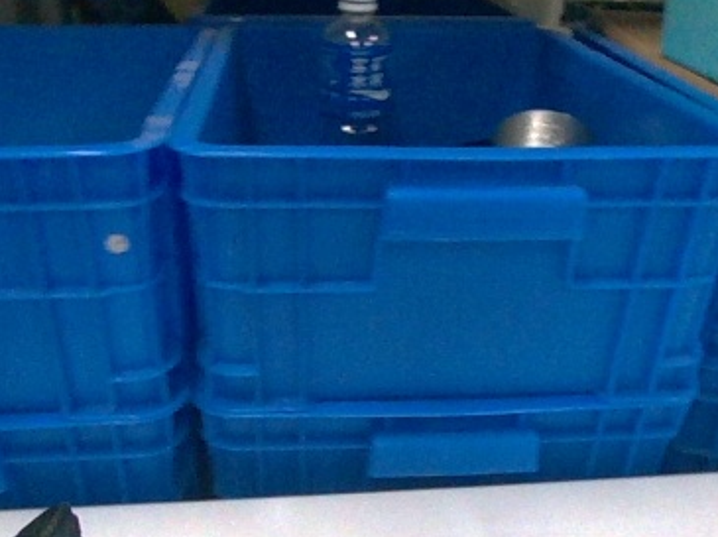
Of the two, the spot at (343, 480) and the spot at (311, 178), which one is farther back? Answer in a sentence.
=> As for the spot at (343, 480) and the spot at (311, 178), the farther away is the spot at (343, 480).
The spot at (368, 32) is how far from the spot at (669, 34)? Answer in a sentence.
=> The segment joining the spot at (669, 34) and the spot at (368, 32) has a length of 24.0 cm.
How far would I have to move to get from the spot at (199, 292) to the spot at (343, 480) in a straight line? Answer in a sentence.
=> Going straight from the spot at (199, 292) to the spot at (343, 480) covers 15.0 cm.
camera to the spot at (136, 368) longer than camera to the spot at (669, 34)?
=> no
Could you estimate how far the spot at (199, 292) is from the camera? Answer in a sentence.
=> In this image, the depth of the spot at (199, 292) is roughly 44.1 cm.
